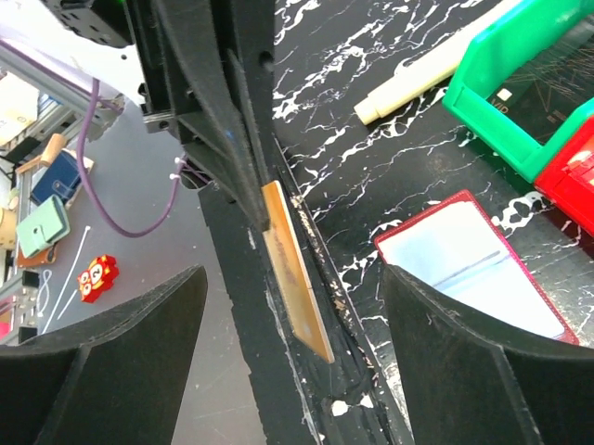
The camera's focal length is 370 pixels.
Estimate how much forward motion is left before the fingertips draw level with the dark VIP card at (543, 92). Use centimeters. 23.1 cm
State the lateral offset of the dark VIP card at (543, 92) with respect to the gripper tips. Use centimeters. right by 23.0 cm
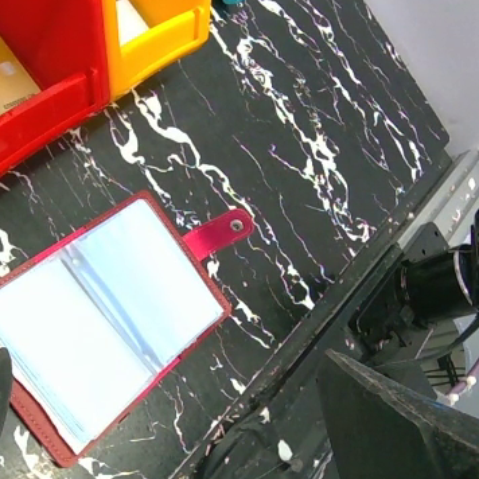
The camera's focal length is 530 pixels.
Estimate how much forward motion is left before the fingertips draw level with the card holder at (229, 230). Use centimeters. 20.6 cm
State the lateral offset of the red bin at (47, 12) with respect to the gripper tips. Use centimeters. left by 6.9 cm
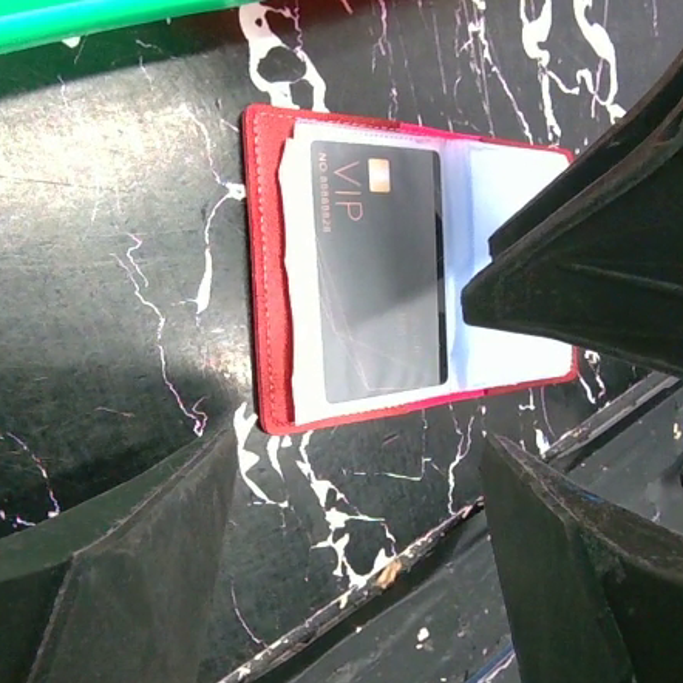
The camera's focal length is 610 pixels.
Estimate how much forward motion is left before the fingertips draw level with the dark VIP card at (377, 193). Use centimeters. 9.8 cm
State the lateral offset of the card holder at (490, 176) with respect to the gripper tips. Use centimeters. right by 5.1 cm
